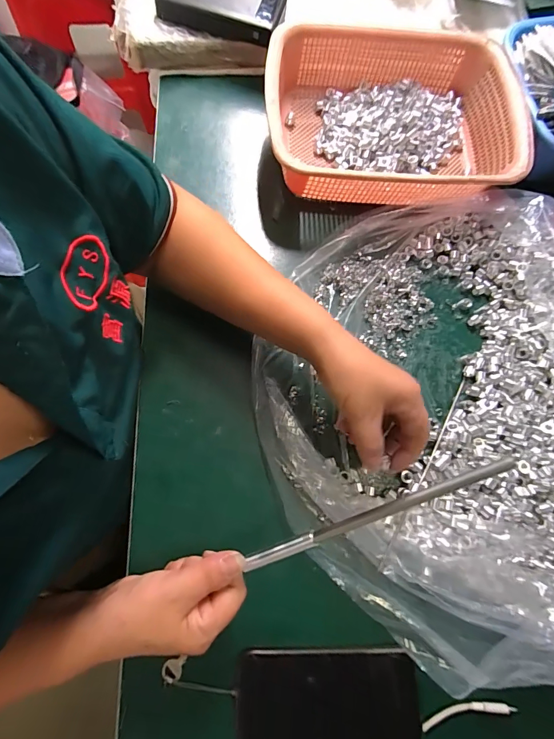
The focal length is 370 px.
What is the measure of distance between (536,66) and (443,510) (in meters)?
0.525

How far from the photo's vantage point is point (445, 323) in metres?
0.448

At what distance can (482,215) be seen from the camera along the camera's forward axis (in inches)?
17.97

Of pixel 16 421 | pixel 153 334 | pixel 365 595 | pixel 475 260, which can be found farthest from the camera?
pixel 475 260

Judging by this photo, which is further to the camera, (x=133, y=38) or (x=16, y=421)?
(x=133, y=38)

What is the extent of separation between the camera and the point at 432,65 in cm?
47.6

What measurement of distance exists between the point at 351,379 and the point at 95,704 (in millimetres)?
1202

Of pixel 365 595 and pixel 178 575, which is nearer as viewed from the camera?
pixel 178 575

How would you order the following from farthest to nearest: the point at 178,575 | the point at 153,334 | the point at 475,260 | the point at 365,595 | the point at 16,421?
1. the point at 475,260
2. the point at 153,334
3. the point at 365,595
4. the point at 178,575
5. the point at 16,421

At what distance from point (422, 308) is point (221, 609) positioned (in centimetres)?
36.6

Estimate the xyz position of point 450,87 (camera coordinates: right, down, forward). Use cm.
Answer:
(22.8, -37.5, 49.8)

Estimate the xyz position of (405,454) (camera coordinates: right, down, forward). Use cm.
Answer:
(11.2, 7.5, 34.1)

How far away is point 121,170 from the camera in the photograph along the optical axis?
255 mm

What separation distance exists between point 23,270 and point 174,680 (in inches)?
14.33

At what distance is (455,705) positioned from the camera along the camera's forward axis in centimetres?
35.6

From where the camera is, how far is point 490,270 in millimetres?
453

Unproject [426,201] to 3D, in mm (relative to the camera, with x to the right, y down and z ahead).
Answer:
(177, -202, 452)

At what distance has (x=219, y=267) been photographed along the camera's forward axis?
12.99 inches

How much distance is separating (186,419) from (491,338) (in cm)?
35.4

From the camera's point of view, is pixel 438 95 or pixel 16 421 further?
pixel 438 95

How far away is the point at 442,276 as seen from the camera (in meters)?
0.460

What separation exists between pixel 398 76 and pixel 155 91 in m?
0.338

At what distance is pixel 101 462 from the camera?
0.800 feet
